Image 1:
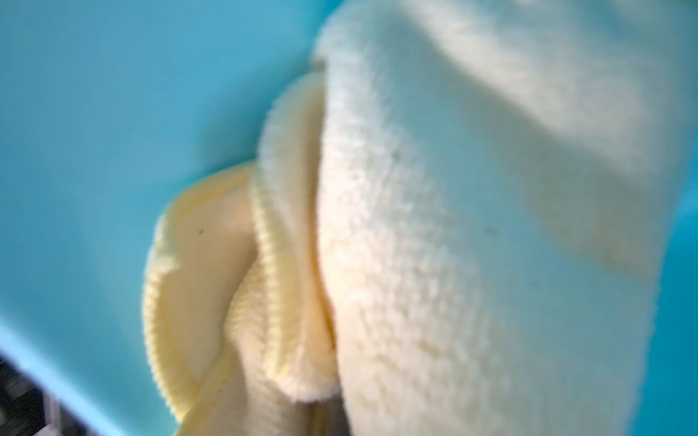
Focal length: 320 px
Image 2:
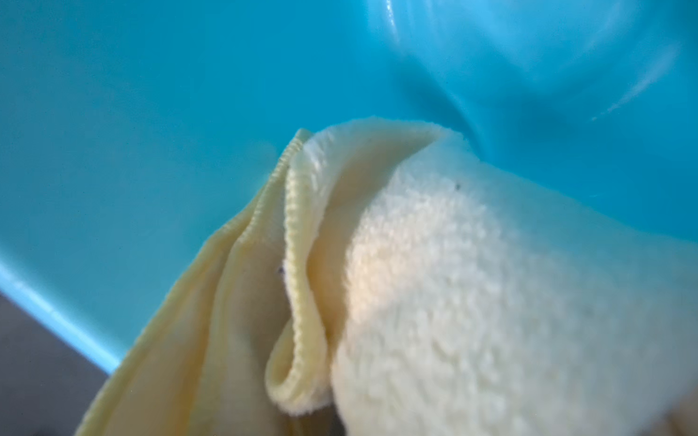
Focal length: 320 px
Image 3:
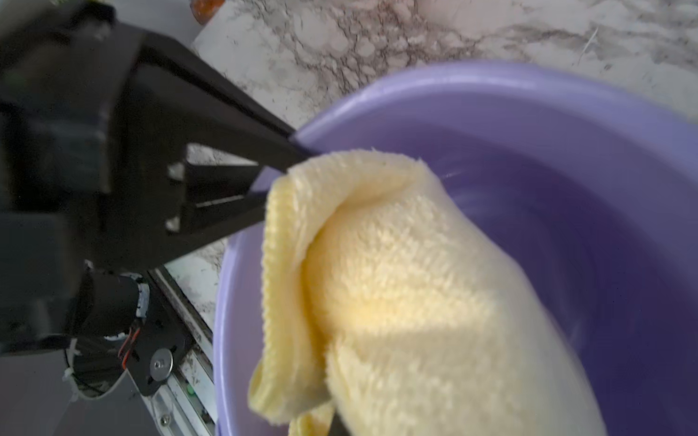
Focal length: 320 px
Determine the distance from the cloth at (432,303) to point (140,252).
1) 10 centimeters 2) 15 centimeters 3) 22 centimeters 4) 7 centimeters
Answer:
1)
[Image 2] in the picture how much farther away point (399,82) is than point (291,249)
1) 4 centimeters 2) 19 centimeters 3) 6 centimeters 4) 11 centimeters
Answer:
4)
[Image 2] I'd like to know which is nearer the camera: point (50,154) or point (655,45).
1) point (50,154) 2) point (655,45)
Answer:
1)
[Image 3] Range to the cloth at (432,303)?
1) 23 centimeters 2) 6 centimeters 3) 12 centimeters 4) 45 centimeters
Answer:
2)
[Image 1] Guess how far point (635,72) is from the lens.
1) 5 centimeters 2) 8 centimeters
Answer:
1)
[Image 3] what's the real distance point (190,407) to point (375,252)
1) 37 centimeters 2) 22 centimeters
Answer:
1)
